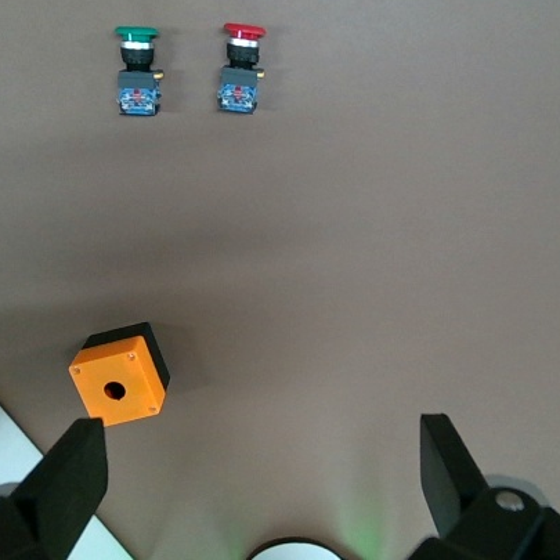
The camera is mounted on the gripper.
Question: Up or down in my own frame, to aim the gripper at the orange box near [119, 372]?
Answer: Shift down.

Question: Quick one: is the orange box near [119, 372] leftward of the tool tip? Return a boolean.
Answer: true

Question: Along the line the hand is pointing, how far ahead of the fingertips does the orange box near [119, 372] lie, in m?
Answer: Still 0.365 m.

